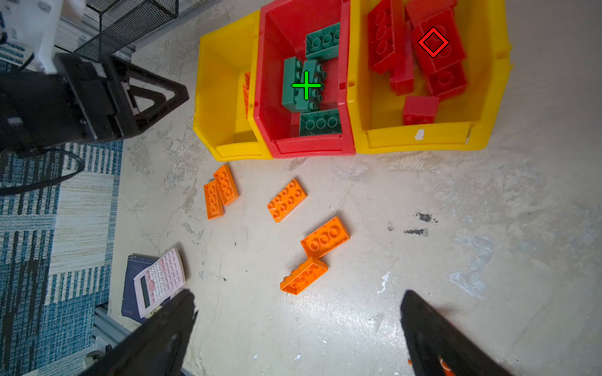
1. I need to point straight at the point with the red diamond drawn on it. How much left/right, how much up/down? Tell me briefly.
Shift it 137 mm right and 112 mm up.
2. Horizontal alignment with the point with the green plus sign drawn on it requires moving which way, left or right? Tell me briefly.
Right for the point with the green plus sign drawn on it.
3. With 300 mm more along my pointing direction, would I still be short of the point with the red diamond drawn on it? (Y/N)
N
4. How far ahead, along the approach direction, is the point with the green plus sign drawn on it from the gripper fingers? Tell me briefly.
Something like 252 mm.
